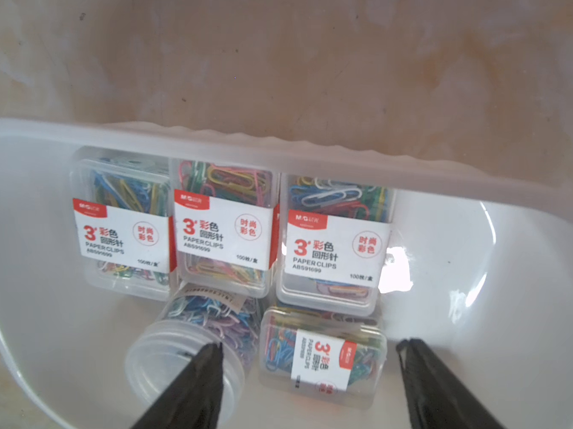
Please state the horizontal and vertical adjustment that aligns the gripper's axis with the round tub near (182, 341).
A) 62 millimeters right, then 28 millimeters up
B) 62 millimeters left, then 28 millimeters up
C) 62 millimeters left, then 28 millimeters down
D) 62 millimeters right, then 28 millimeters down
C)
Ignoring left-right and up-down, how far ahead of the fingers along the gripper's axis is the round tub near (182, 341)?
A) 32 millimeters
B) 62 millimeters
A)
